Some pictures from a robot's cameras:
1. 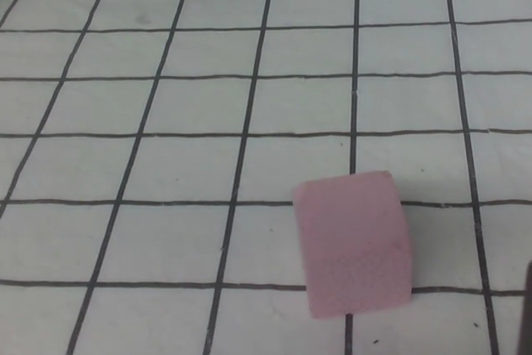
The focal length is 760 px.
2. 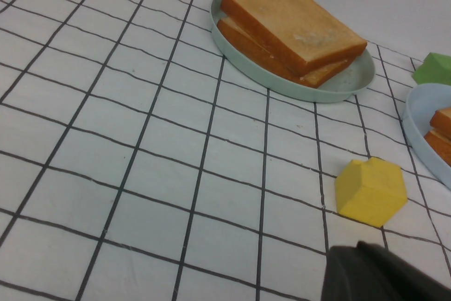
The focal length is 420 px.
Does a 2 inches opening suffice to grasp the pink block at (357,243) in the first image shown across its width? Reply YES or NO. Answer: YES
